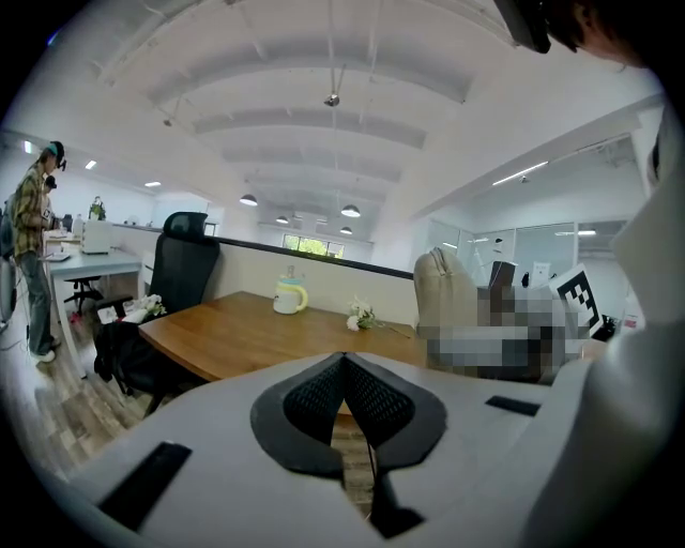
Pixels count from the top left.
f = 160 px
depth of pixel column 337, row 272
Measure in cm. Return JSON. Answer: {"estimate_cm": 87}
depth from camera for pixel column 332, row 259
Measure in cm. Return JSON. Answer: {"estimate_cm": 89}
camera to pixel column 373, row 163 distance pls
Measure in cm. Return JSON. Answer: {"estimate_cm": 357}
Find the depth of pixel column 453, row 237. Measure in cm. Return JSON. Answer: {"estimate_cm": 340}
Of pixel column 318, row 138 and pixel column 426, row 147, which one is farther from the camera? Return JSON. Answer: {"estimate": "pixel column 318, row 138"}
Tell me how far into the scene pixel column 228, row 246 sits, measured from the camera. Measure in cm. Return JSON. Answer: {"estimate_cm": 85}
